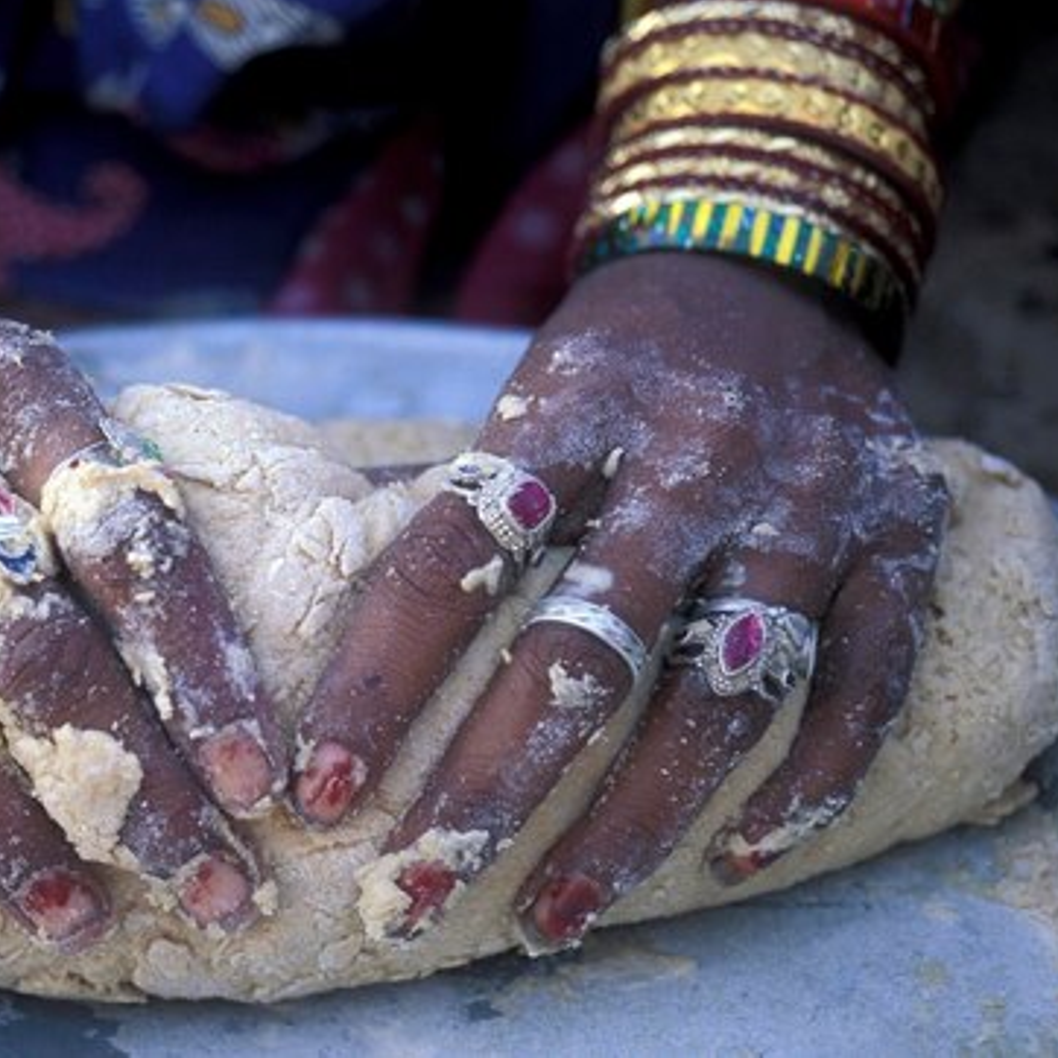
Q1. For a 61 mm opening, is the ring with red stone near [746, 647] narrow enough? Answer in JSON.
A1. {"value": true}

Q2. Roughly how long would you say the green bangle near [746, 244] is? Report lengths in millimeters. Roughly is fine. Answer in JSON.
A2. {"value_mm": 68}

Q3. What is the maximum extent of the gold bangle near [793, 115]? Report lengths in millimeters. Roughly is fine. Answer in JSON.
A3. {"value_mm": 66}

